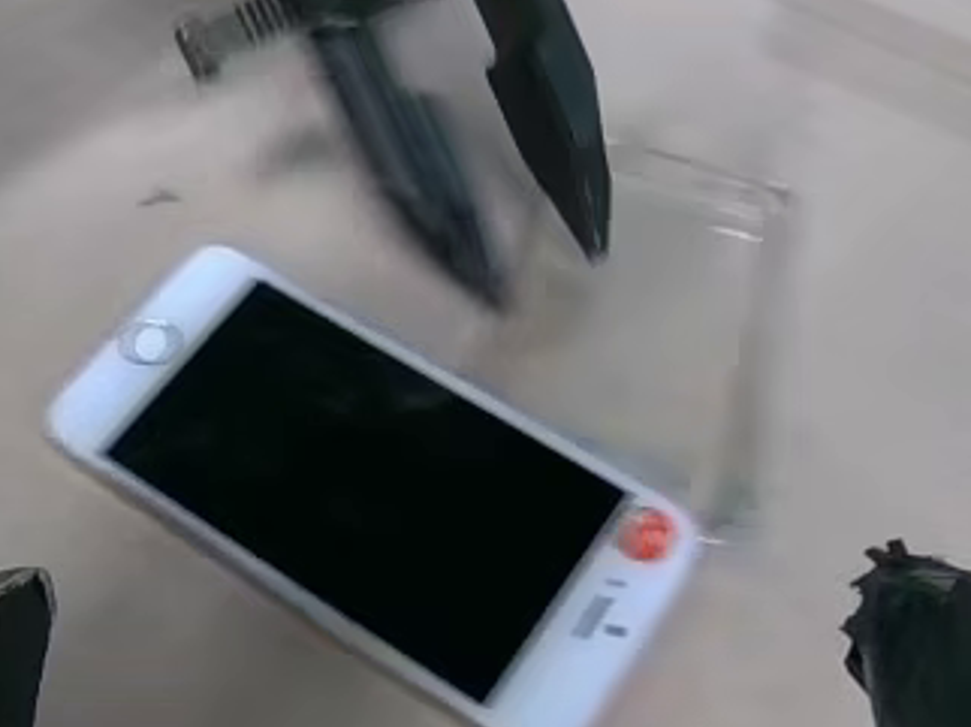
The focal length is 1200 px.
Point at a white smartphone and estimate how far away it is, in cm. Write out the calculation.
Pixel: (408, 511)
Edge pixels: (123, 323), (638, 655)
Apparent size = √((638 - 123)² + (655 - 323)²) = 613 px
Physical size ≈ 12.5 cm
Distance = focal length · physical size / apparent size = 1200 · 12.5 / 613 = 24.5 cm
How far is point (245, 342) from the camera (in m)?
0.254
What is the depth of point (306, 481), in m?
0.235
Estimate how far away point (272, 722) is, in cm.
20.4
